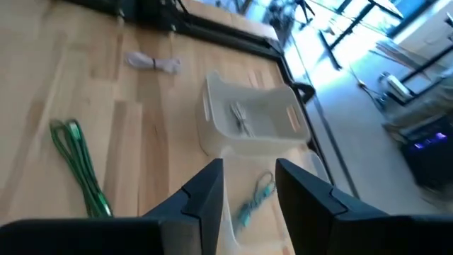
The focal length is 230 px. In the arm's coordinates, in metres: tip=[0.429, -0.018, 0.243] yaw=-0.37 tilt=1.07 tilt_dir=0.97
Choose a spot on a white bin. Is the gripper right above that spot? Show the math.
White bin: at (277, 123)
Spot straight below the gripper: below the picture
Error right in the picture ≈ 0.199 m
Error up in the picture ≈ 0.268 m
Picture right, in the arm's axes = (cos(yaw), sin(yaw)) = (cos(-0.37), sin(-0.37)) = (0.932, -0.362)
Picture up, in the arm's axes = (-sin(yaw), cos(yaw)) = (0.362, 0.932)
Move = error right × picture right + error up × picture up = 0.199 × (0.932, -0.362) + 0.268 × (0.362, 0.932) = (0.282, 0.178) m
Target = tip + move = (0.429, -0.018) + (0.282, 0.178) = (0.711, 0.160) m
Distance to move = √(0.282² + 0.178²) = 0.333 m
Lined up (within 0.02 m)? 0.333 ≥ 0.02, so no
